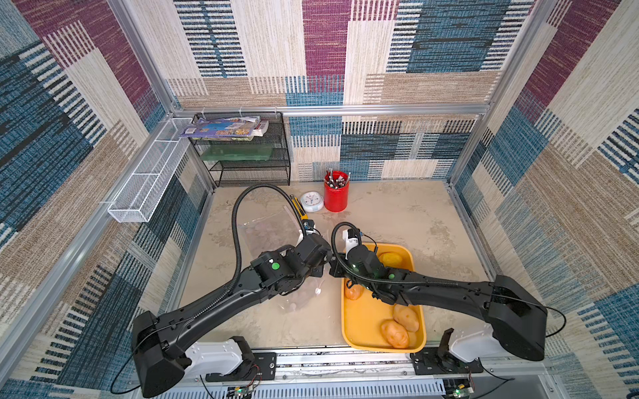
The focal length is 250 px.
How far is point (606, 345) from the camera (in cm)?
60.2
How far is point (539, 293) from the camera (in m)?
0.785
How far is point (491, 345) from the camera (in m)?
0.505
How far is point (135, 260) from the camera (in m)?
0.767
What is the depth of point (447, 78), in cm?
88.8
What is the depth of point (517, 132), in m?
0.851
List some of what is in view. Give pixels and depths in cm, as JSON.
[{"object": "black wire shelf rack", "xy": [261, 159], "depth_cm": 95.6}, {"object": "red ribbed pen cup", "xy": [335, 189], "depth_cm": 101.1}, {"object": "white round clock", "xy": [310, 201], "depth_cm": 111.6}, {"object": "colourful book on rack", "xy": [234, 128], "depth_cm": 83.3}, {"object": "green tray in rack", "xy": [224, 151], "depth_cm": 100.1}]
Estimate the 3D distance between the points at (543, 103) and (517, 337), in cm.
69.8
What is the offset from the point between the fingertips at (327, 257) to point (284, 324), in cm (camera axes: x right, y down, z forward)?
-14.1, 22.3, 0.7
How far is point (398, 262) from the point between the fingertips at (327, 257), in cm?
27.5
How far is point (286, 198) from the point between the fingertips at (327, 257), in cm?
29.1
